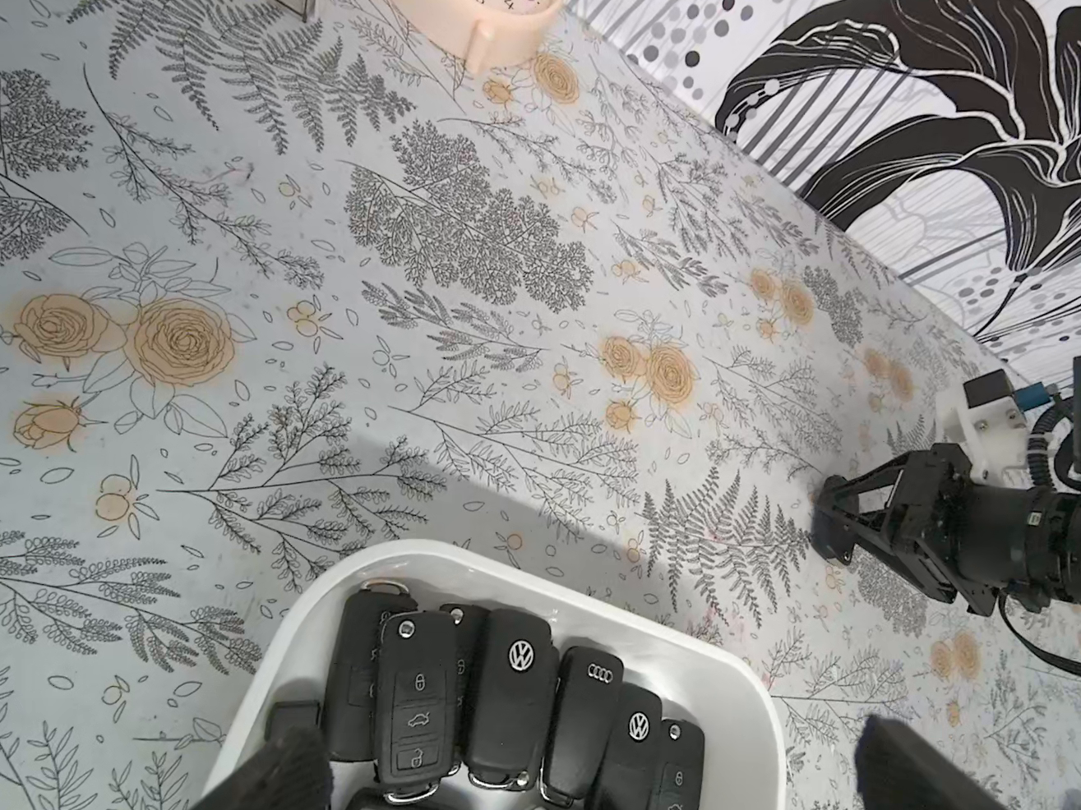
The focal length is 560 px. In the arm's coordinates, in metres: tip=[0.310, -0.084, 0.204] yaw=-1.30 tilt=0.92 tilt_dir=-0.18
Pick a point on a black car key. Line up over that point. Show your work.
Black car key: at (379, 601)
Spot straight below the gripper: (387, 682)
Offset right in the picture ≈ -0.003 m
Offset up in the picture ≈ 0.030 m
Picture right, in the arm's axes = (cos(yaw), sin(yaw)) = (cos(-1.30), sin(-1.30)) = (0.267, -0.964)
Picture up, in the arm's axes = (-sin(yaw), cos(yaw)) = (0.964, 0.267)
Move = offset right · picture right + offset up · picture up = -0.003 · (0.267, -0.964) + 0.030 · (0.964, 0.267) = (0.028, 0.011) m
Target = tip + move = (0.310, -0.084) + (0.028, 0.011) = (0.338, -0.073) m
Length of the move = √(0.028² + 0.011²) = 0.030 m
Lined up already (within 0.02 m)? 0.030 ≥ 0.02, so no
